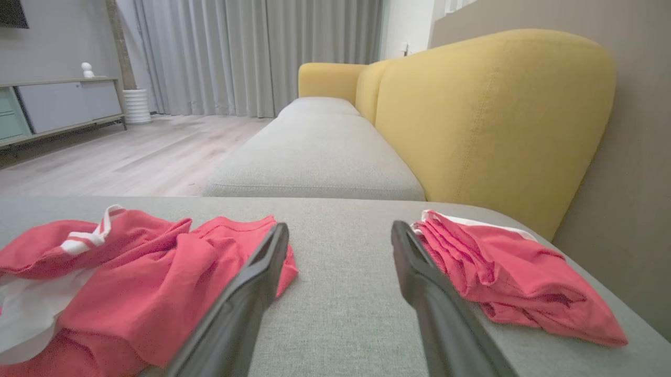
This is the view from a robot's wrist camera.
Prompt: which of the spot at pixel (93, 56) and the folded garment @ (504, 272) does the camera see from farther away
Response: the spot at pixel (93, 56)

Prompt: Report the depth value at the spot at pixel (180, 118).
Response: roughly 3.29 m

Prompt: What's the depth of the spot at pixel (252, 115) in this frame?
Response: roughly 3.55 m

